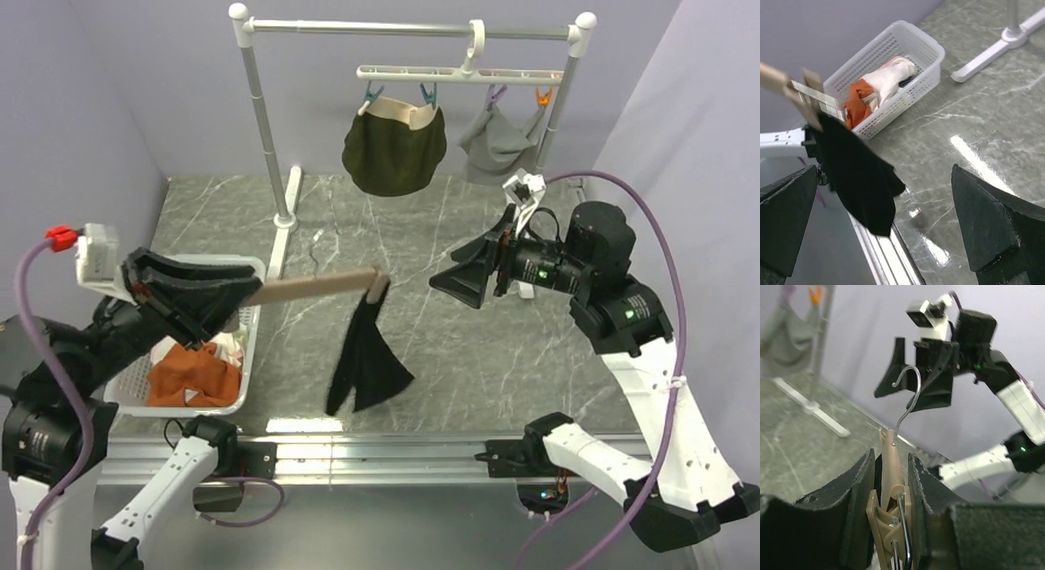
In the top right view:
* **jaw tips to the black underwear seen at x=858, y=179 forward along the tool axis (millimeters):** 50
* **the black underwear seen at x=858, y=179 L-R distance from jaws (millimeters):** 31 left
